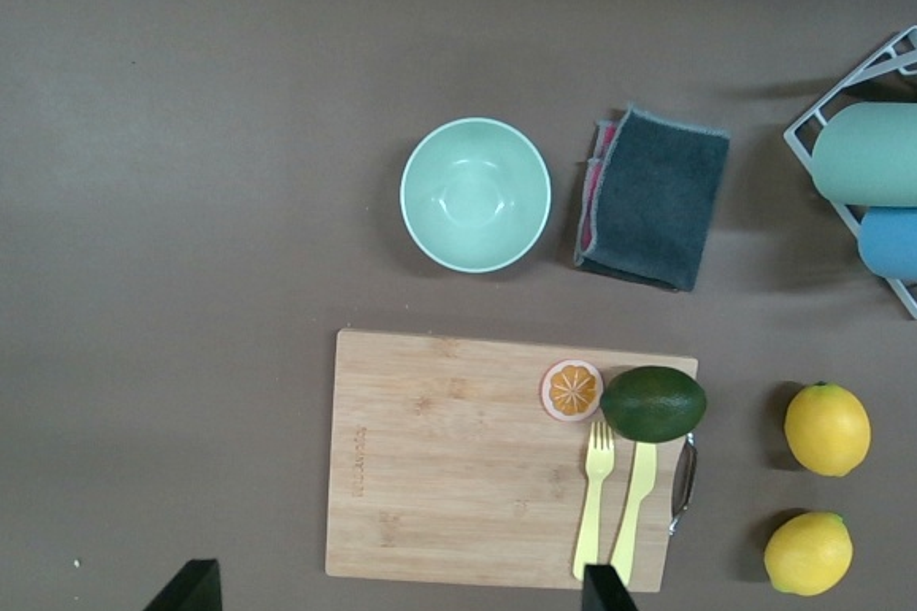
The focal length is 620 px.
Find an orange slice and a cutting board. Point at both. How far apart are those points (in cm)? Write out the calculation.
Orange slice: pixel (573, 383), depth ≈ 55.8 cm
Cutting board: pixel (456, 483), depth ≈ 57.6 cm
Difference across the image ≈ 14.2 cm
Depth difference = 57.6 − 55.8 = 1.8 cm
Distance = √(difference across the image² + depth difference²) = √(14.2² + 1.8²) = 14.3 cm
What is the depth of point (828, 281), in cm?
56.7
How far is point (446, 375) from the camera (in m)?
0.556
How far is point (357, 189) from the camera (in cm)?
53.8
